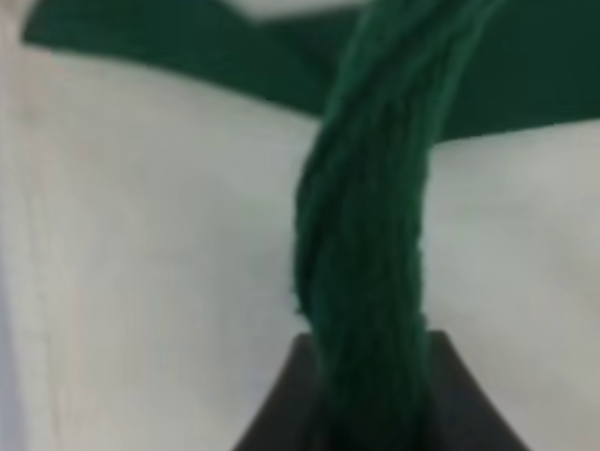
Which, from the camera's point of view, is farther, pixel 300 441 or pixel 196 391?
pixel 196 391

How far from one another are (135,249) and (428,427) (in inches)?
6.85

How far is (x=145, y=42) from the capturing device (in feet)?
0.793

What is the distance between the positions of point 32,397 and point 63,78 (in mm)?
93

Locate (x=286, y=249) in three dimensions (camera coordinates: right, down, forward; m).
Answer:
(-0.004, 0.007, 0.258)

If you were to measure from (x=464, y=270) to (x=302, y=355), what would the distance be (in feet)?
0.514

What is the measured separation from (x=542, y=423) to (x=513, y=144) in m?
0.084

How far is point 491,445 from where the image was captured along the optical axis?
92 mm

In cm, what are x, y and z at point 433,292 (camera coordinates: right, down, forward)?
(3.9, 2.0, 26.3)

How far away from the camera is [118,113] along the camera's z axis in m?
0.249

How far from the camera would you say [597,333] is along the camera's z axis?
26.5 cm

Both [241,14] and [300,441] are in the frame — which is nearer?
[300,441]

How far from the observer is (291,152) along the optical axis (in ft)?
0.824

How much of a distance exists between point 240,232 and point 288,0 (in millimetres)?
66

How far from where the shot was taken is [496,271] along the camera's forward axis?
26.2 centimetres

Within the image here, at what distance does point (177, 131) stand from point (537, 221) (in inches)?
4.13

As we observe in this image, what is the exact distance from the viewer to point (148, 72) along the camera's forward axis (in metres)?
0.246

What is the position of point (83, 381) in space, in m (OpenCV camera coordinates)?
(-0.062, 0.044, 0.268)

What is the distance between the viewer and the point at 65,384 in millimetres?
269

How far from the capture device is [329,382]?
0.102 metres

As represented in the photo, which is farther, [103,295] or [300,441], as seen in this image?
[103,295]
